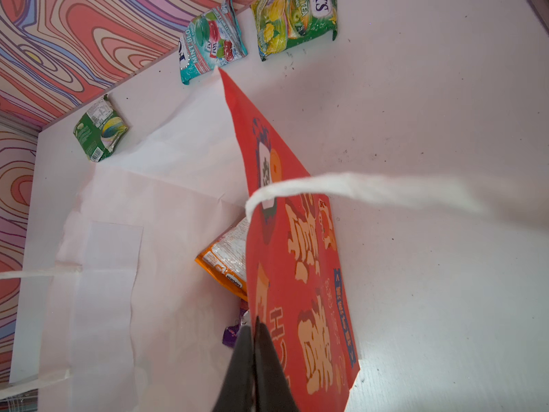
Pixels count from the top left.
Question: Along the viewing direction, how far away is the point at x=265, y=288? Tell me briefly.
Answer: Estimated at 0.094 m.

Question: Estimate depth: the point at x=385, y=50. Tell me briefly.
Answer: Depth: 0.379 m.

Question: For this image, is the camera closer to the point at x=23, y=359 or not, when compared with the point at x=320, y=381?
Answer: No

Question: How much distance lies between the point at x=204, y=40 and the point at x=320, y=381, point to point? Tell me briefly.
Answer: ~0.543 m

Question: what depth is the point at x=244, y=101 at
Tell me briefly.
Answer: 0.108 m or so.

